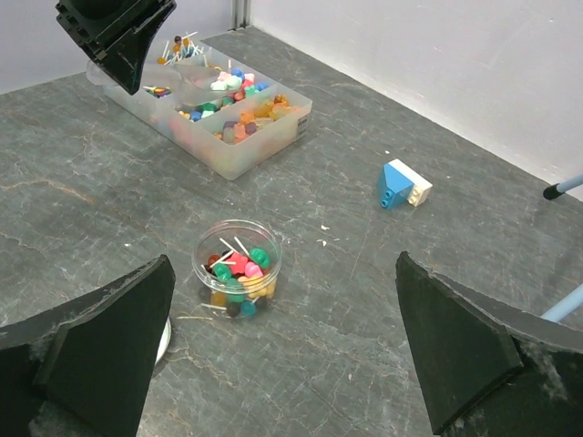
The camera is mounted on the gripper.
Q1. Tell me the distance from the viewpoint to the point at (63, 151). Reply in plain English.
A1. Roughly 51.6cm from the viewpoint.

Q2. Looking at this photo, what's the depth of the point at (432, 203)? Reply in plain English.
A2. Maybe 54.3cm.

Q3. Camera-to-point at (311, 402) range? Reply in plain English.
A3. Depth: 33.9cm.

